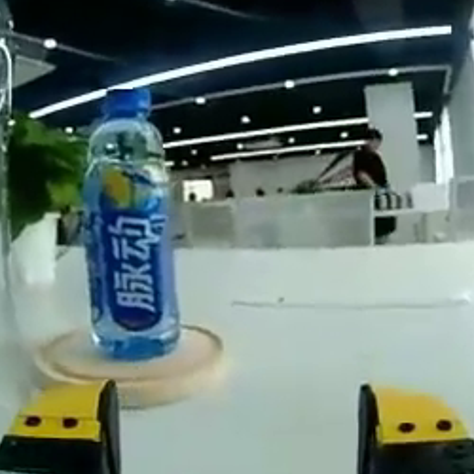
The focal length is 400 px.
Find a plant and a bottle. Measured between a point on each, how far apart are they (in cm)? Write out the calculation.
Plant: at (44, 160), depth ≈ 60.7 cm
Bottle: at (129, 232), depth ≈ 27.7 cm
Difference in the image plane ≈ 25.7 cm
Depth difference = 60.7 - 27.7 = 33.0 cm
Distance = √(difference in the image plane² + depth difference²) = √(25.7² + 33.0²) = 41.8 cm
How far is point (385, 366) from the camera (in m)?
0.266
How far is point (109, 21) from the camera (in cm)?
341.8
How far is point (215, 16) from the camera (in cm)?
351.8
